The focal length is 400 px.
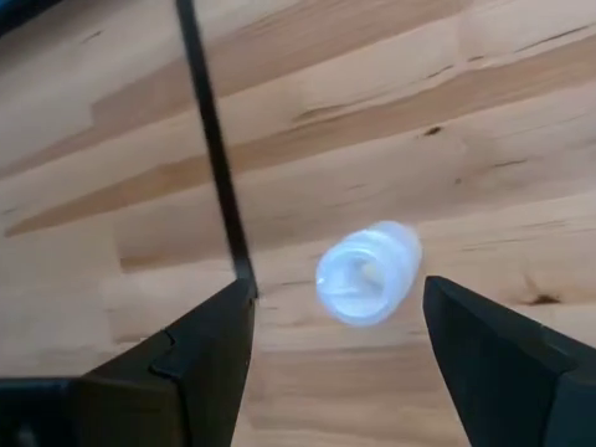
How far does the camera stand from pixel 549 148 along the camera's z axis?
17.0 cm

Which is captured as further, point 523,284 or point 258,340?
point 258,340

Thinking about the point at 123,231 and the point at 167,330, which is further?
the point at 123,231

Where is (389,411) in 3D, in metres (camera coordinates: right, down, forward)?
(0.048, 0.099, 0.209)

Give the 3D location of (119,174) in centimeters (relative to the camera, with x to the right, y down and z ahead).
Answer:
(-11.9, -3.3, 27.0)

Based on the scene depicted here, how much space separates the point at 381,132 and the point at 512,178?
0.064 m

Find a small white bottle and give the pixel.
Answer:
(368, 273)

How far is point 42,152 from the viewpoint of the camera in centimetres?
29.8

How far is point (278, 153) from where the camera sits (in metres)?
0.222

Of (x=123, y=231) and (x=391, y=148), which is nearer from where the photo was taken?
(x=391, y=148)

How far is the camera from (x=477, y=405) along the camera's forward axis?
79mm

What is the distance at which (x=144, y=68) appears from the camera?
25.4cm

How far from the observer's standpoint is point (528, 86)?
0.562ft

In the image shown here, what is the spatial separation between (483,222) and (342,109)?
89 mm

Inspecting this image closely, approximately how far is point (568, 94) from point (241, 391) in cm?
17.4

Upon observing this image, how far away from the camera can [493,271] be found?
0.183 m

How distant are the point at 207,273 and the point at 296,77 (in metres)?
0.126

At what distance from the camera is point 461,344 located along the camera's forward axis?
8.4cm
